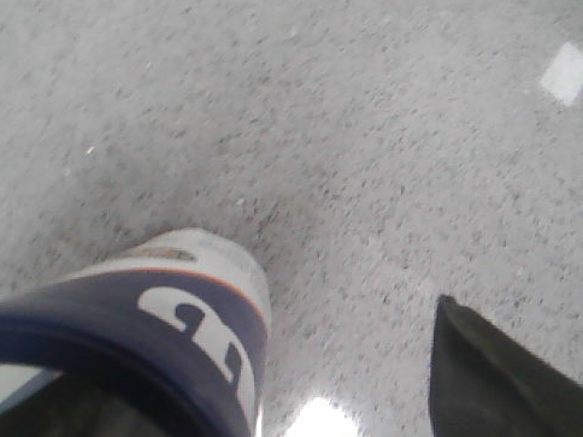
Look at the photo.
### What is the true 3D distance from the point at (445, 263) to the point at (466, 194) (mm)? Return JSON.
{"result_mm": 44}

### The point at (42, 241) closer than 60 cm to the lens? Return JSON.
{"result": true}

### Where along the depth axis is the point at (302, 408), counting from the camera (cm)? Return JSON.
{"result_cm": 30}

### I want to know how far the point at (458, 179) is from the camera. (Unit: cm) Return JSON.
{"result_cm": 34}

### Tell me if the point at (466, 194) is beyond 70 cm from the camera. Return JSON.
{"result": false}

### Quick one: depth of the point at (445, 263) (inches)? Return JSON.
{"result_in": 13}

